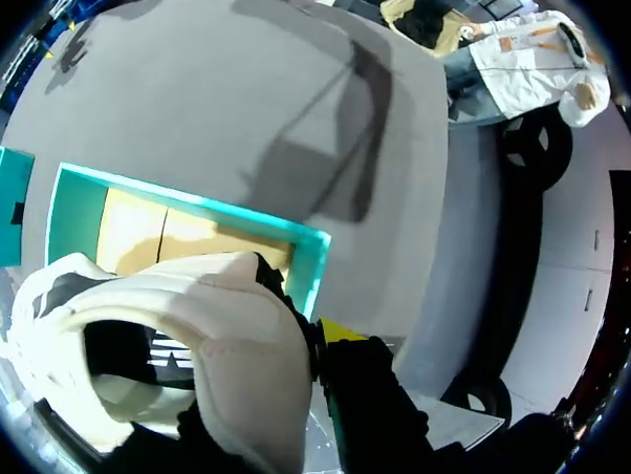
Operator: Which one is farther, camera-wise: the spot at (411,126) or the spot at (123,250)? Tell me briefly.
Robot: the spot at (411,126)
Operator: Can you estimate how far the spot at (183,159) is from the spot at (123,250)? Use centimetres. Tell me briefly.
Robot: Somewhere around 18.6 cm.
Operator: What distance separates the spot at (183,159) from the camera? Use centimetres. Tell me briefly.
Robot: Maybe 29.9 cm.
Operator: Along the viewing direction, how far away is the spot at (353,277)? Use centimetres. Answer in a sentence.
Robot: The camera is 37.3 cm from the spot at (353,277).
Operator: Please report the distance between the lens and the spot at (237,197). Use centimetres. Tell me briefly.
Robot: Close to 32.3 cm.
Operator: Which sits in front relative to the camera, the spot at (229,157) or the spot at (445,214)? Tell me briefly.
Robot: The spot at (229,157), I think.
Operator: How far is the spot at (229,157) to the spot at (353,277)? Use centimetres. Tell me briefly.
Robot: Around 28.6 cm, point to point.
